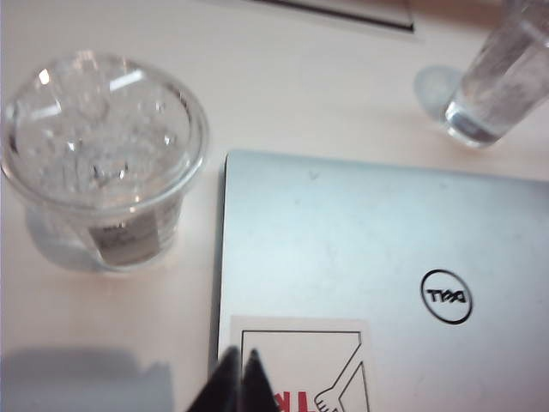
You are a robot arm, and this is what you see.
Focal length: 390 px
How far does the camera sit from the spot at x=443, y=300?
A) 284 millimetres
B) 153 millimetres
A) 284 millimetres
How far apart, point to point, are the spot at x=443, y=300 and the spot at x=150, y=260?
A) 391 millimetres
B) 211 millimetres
B) 211 millimetres
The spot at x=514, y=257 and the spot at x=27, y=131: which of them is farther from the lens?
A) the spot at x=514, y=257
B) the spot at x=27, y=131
A) the spot at x=514, y=257
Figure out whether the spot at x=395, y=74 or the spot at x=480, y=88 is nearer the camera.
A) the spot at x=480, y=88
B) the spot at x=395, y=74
A) the spot at x=480, y=88
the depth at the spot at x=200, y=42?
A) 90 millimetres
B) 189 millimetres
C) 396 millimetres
C) 396 millimetres
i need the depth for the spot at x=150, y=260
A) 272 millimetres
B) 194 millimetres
A) 272 millimetres
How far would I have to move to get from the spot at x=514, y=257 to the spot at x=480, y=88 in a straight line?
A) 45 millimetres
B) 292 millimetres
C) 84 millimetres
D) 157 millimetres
D) 157 millimetres
